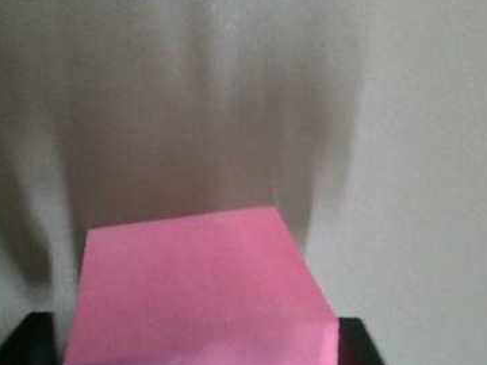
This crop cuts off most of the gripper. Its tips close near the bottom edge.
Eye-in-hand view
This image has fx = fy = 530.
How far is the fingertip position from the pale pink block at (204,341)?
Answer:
57 millimetres
